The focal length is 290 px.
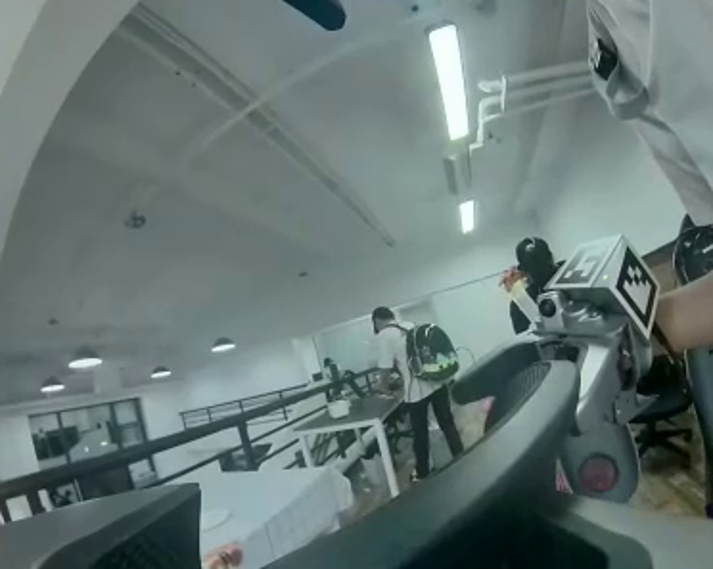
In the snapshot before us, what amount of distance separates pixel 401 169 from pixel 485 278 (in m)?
2.803

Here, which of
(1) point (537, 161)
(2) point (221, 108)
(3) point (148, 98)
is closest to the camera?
(3) point (148, 98)

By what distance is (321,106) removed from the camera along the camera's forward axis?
98.10 inches

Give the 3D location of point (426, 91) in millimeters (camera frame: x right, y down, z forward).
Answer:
(650, -1839, 2532)

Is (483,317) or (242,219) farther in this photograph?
(483,317)

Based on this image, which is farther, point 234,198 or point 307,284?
point 307,284

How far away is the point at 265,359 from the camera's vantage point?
5.981 meters

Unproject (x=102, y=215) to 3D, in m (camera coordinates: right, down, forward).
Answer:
(-2.851, -0.906, 2.685)

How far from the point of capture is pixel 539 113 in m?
2.652

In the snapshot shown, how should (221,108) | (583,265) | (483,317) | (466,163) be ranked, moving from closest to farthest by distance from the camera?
1. (583,265)
2. (221,108)
3. (466,163)
4. (483,317)

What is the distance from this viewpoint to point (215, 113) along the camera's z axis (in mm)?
2243

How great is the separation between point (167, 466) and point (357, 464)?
6.556 m

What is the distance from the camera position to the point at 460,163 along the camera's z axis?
279.8 cm

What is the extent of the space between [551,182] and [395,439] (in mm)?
4428

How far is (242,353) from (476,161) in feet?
18.929

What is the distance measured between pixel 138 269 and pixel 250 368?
10.451 ft

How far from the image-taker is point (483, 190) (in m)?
3.406

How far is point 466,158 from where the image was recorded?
2.730 metres

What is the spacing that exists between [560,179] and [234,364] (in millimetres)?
7038

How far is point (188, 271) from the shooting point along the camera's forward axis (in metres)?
4.480

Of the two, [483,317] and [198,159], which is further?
[483,317]

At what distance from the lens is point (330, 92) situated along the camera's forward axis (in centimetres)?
236.9

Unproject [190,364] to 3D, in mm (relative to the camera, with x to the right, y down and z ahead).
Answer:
(-4079, 1863, 6286)
